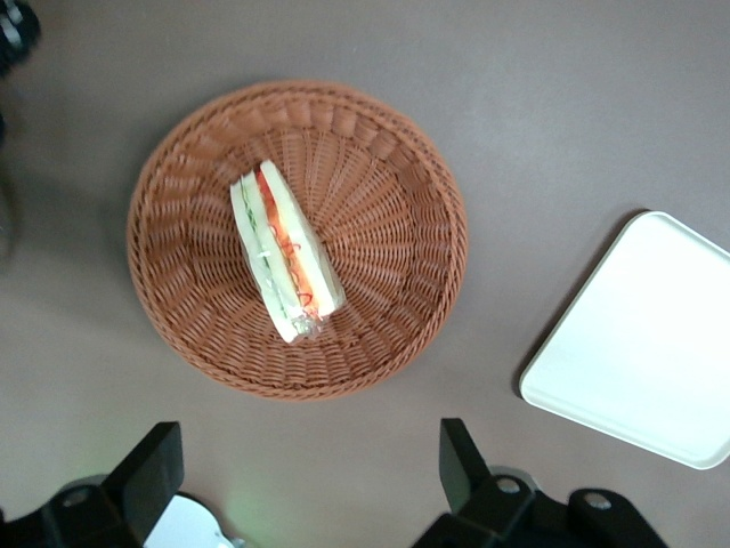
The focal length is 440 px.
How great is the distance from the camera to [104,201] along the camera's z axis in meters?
0.396

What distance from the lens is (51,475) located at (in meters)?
0.494

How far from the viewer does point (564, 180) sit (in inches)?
17.84

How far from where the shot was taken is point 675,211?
48.5 centimetres

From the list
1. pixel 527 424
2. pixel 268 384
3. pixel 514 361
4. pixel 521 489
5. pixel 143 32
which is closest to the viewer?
pixel 521 489

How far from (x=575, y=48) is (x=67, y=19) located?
431 mm

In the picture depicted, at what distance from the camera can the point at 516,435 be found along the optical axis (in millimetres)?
571

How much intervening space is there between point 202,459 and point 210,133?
37.2 centimetres

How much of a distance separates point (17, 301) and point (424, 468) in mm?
488

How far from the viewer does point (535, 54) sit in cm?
40.3

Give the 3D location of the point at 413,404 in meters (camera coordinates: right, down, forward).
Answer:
(0.054, 0.149, 0.530)

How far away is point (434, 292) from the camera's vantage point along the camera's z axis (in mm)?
426

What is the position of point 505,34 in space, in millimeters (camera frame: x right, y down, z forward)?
(123, -220, 394)

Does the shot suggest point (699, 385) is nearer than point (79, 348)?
No

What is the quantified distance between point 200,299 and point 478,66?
33.8 centimetres

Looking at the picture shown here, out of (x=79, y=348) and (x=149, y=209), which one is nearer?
(x=149, y=209)

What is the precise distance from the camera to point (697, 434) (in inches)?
24.29

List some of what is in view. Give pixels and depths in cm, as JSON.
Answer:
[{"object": "round wicker basket", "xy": [205, 343], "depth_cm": 41.7}, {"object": "sandwich", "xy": [285, 255], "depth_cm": 34.6}]
